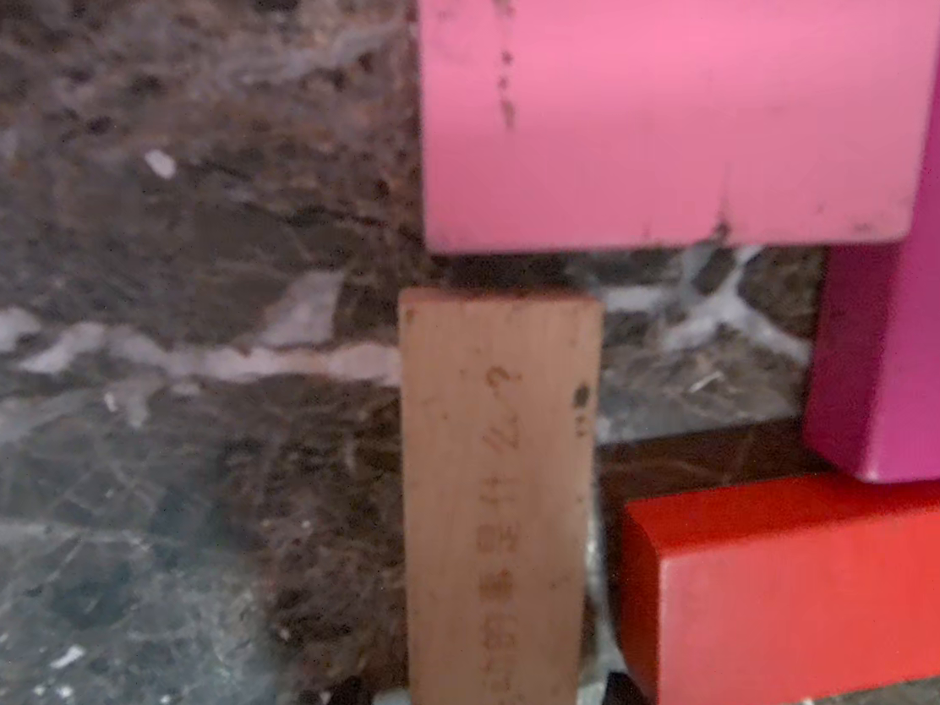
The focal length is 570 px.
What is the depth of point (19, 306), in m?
0.075
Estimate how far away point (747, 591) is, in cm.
8.2
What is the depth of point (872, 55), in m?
0.065
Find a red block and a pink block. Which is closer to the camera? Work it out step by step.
Red block: pixel (811, 585), depth ≈ 8.3 cm
Pink block: pixel (653, 99), depth ≈ 6.3 cm
Compare the depths: 6.3 < 8.3
Closer: pink block
